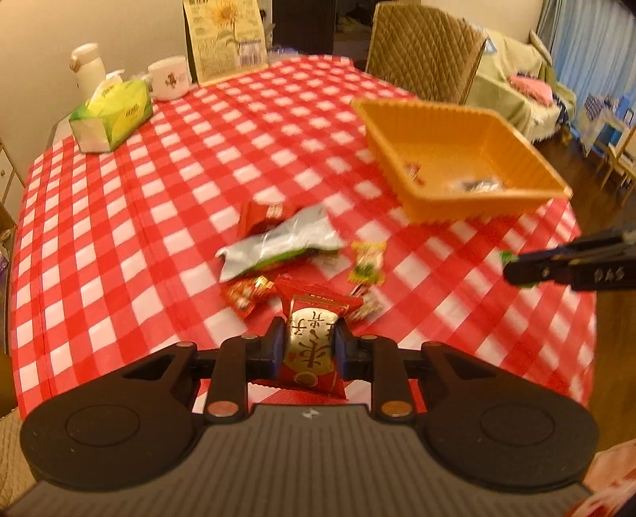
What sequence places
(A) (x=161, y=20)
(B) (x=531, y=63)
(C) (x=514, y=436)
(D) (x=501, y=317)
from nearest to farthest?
(C) (x=514, y=436), (D) (x=501, y=317), (A) (x=161, y=20), (B) (x=531, y=63)

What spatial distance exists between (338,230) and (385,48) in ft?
3.20

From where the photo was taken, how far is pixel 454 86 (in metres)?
0.79

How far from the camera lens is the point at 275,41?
92.6 centimetres

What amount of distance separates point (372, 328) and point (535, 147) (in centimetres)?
307.8

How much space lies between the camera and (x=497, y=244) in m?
0.30

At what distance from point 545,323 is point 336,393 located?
25.7 cm

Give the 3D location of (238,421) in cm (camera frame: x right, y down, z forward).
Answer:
(-1.6, 3.8, 5.7)

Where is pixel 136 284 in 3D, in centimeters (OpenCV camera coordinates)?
(-16.7, 3.2, 25.1)

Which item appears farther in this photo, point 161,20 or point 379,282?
point 161,20

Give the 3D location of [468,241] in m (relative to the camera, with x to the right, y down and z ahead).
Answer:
(0.178, -0.012, 0.301)

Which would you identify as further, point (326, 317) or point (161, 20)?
point (161, 20)

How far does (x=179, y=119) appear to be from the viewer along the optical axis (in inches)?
18.02

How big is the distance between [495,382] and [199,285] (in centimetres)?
24.3

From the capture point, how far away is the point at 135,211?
0.31 m

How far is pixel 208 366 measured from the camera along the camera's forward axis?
8.9 centimetres

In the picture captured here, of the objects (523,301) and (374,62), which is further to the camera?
(374,62)

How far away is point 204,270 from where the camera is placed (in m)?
0.27

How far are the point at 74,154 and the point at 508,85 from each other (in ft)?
10.46

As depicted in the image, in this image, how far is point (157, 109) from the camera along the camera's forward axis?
1.607 feet

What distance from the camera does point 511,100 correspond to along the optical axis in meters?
1.38

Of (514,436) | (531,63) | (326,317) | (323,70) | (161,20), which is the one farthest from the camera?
(531,63)

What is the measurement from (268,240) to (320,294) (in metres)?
0.12
